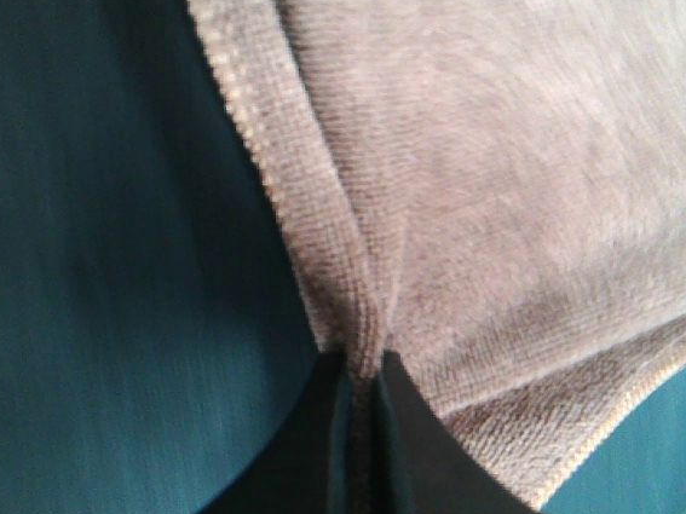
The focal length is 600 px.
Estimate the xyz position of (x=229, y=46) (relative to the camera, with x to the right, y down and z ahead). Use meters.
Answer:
(-0.021, -0.039, 0.110)

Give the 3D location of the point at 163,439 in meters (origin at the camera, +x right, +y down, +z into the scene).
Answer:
(-0.037, 0.038, 0.128)

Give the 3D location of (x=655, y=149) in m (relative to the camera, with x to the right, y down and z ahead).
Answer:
(0.091, -0.032, 0.173)

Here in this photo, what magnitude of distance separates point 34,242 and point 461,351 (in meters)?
0.098

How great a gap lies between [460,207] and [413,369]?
0.041m

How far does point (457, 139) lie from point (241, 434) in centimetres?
8.5

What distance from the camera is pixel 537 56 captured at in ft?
0.489

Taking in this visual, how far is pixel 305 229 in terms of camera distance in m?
0.119

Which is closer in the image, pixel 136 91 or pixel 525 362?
pixel 136 91

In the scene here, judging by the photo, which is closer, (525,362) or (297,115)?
(297,115)

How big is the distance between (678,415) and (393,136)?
0.177 meters

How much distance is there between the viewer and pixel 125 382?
0.120 meters

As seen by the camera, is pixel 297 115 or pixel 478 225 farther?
pixel 478 225

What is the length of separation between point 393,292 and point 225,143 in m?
0.051

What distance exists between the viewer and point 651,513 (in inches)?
9.61

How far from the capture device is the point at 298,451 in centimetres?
8.2

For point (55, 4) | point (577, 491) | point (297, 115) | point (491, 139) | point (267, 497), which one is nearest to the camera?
point (267, 497)

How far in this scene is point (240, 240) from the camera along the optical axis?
0.122 m

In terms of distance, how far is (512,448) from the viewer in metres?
0.154

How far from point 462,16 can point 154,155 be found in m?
0.078

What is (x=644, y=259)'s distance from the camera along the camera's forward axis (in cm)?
17.9

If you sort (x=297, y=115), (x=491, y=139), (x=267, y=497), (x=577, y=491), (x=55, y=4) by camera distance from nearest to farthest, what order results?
(x=267, y=497)
(x=55, y=4)
(x=297, y=115)
(x=491, y=139)
(x=577, y=491)

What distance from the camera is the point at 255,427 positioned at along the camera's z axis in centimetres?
13.9
